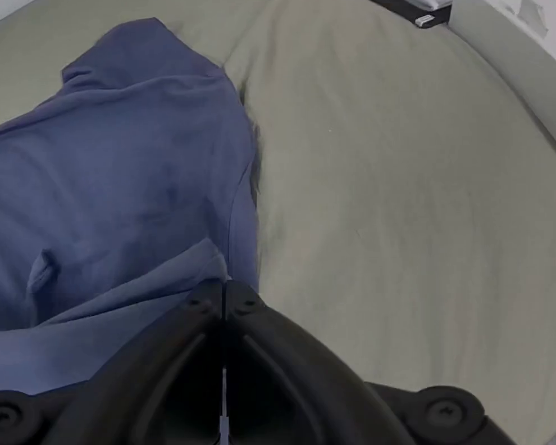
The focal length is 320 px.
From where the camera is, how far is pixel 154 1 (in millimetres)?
417

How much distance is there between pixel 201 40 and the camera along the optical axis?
339mm

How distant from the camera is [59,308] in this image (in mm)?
201

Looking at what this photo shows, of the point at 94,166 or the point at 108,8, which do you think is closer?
the point at 94,166

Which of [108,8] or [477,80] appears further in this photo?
[108,8]

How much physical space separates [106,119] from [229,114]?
0.13m

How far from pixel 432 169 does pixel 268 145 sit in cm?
13.4

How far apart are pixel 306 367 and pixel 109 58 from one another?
1.202ft

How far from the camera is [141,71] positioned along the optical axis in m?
0.29

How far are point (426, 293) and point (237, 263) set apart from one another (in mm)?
126

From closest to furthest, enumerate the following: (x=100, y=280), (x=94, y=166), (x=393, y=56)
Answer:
1. (x=100, y=280)
2. (x=94, y=166)
3. (x=393, y=56)

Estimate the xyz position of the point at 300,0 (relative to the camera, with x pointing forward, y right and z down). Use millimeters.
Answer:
(360, 42, -294)

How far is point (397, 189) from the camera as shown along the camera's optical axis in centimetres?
23.0

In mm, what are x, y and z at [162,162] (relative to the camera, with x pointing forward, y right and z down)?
(249, -95, -48)

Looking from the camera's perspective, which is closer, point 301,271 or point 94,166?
point 301,271

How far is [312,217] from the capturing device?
22.7cm

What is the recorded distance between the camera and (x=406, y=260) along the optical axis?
208 millimetres

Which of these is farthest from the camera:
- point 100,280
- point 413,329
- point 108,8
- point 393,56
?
point 108,8

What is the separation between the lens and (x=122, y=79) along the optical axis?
0.941 ft

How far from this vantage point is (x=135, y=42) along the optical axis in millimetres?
303

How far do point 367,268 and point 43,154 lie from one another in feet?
1.04

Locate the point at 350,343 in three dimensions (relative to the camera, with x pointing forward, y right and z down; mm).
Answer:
(189, 45, 75)

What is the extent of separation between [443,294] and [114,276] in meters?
0.22
